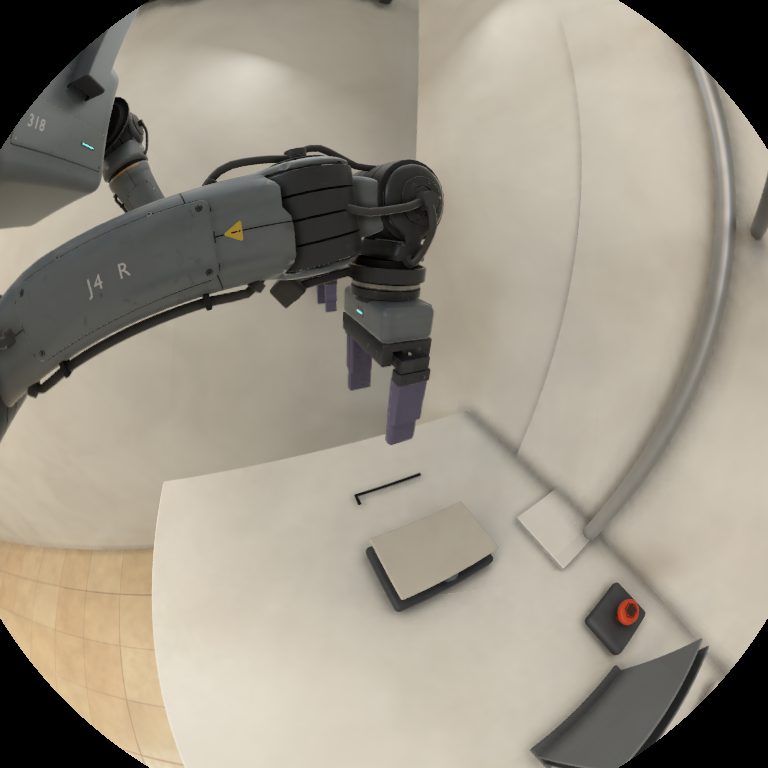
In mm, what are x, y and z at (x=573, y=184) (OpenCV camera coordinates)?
(286, -301, 258)

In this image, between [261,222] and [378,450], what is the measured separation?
447 millimetres

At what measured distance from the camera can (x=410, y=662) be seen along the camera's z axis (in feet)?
0.618

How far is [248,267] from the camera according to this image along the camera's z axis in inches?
5.23

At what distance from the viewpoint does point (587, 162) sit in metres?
0.215

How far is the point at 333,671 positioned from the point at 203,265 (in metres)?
0.388

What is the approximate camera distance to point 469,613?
241 mm

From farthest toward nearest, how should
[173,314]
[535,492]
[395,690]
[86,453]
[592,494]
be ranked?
[86,453], [535,492], [592,494], [395,690], [173,314]

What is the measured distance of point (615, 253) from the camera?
23.9 centimetres

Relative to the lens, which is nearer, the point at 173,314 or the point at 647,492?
the point at 173,314

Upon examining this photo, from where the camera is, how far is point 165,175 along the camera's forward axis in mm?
408

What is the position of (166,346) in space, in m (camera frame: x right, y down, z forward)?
(-0.671, -0.116, 0.643)

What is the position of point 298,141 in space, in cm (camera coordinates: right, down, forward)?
(-24.4, -69.1, 52.6)

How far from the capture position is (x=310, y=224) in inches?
5.47

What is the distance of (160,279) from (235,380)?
79.7 centimetres

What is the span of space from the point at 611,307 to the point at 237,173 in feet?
2.922

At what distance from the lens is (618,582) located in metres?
0.223

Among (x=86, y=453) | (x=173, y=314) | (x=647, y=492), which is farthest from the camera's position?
(x=86, y=453)

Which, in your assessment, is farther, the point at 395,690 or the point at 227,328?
the point at 227,328

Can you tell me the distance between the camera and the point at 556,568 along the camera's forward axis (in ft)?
0.908

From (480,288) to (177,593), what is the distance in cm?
74.7

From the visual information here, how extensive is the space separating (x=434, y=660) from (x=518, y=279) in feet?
1.909

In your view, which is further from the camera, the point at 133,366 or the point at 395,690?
the point at 133,366
